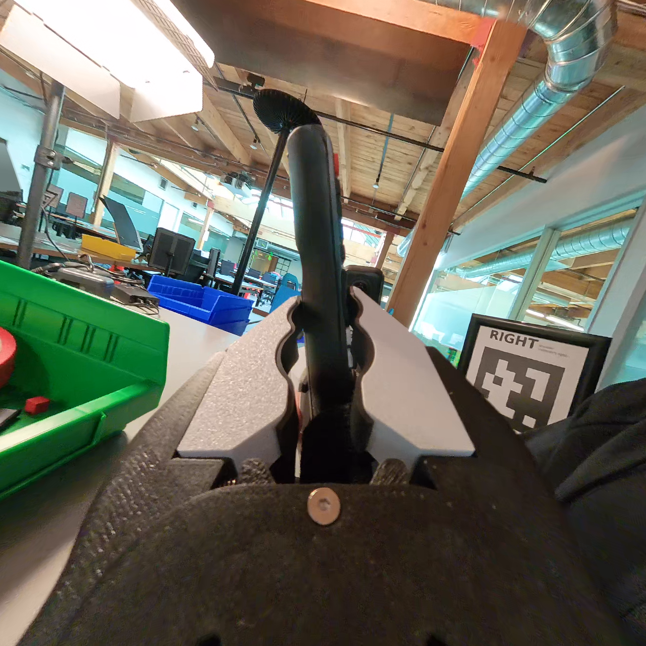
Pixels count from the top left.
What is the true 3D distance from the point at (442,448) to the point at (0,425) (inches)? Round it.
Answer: Estimated: 12 inches.
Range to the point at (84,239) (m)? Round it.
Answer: 2.03 meters, roughly.
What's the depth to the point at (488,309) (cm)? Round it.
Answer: Roughly 369 centimeters from the viewpoint.
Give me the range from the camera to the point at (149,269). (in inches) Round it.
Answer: Its depth is about 91 inches.
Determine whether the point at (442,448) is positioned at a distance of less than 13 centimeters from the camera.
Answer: yes
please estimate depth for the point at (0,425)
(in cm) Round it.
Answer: The depth is 20 centimeters.
